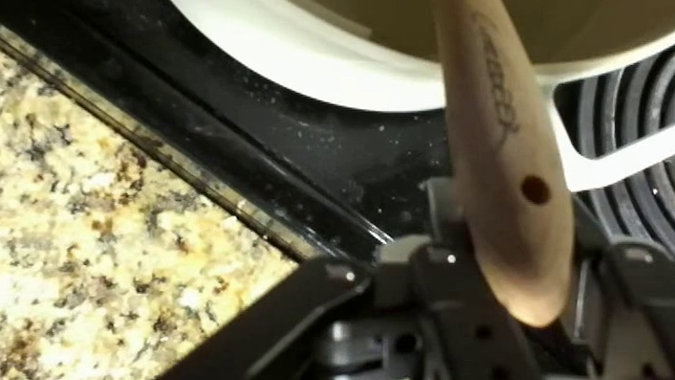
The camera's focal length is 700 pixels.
1. How far is the surface at column 298, row 16 from the wooden cooking stick at column 491, row 84?
It's about 58 millimetres.
2. What's the distance to the wooden cooking stick at column 491, row 84 from the camera position?
It's about 145 millimetres away.
3. Find the distance between the surface at column 573, row 68 and the surface at column 333, row 77.
~73 millimetres
4. How much distance separates the camera from the surface at column 659, row 266?
The surface at column 659, row 266 sits about 123 millimetres away.
